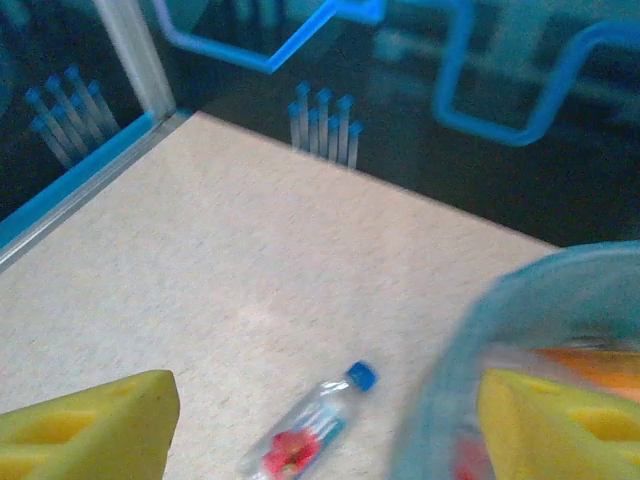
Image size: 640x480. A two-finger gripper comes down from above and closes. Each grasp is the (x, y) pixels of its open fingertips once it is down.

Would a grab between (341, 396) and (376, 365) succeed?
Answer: Yes

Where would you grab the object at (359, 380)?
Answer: [[346, 401], [374, 363]]

